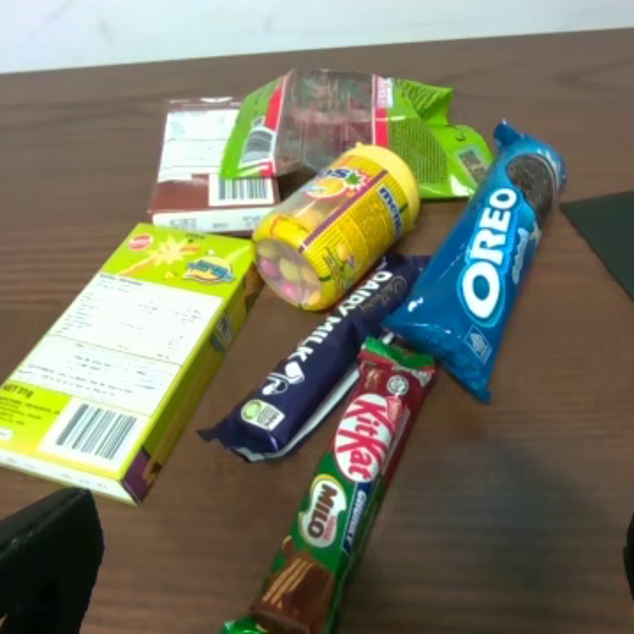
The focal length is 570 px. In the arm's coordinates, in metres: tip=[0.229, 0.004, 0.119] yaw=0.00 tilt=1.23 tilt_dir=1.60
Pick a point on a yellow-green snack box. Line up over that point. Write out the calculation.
Yellow-green snack box: pixel (81, 420)
Going straight down, the gripper lands: below the image
Error right in the image: about -0.123 m
Error up in the image: about 0.093 m
Image right, in the arm's axes = (cos(yaw), sin(yaw)) = (cos(0.00), sin(0.00)) = (1.000, 0.000)
Image up, in the arm's axes = (-sin(yaw), cos(yaw)) = (0.000, 1.000)
Move = error right * image right + error up * image up = -0.123 * (1.000, 0.000) + 0.093 * (0.000, 1.000) = (-0.123, 0.093) m
New position = tip + move = (0.229, 0.004) + (-0.123, 0.093) = (0.106, 0.097) m
Length of the move = sqrt((-0.123)^2 + 0.093^2) = 0.154 m
Lined up before the move (within 0.02 m)? 0.154 >= 0.02, so no
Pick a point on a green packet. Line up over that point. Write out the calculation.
Green packet: pixel (321, 111)
Going straight down, the gripper lands: below the image
Error right in the image: about -0.035 m
Error up in the image: about 0.336 m
Image right, in the arm's axes = (cos(yaw), sin(yaw)) = (cos(0.00), sin(0.00)) = (1.000, 0.000)
Image up, in the arm's axes = (-sin(yaw), cos(yaw)) = (0.000, 1.000)
Move = error right * image right + error up * image up = -0.035 * (1.000, 0.000) + 0.336 * (0.000, 1.000) = (-0.035, 0.336) m
New position = tip + move = (0.229, 0.004) + (-0.035, 0.336) = (0.194, 0.340) m
Length of the move = sqrt((-0.035)^2 + 0.336^2) = 0.338 m
Lined up before the move (within 0.02 m)? 0.338 >= 0.02, so no
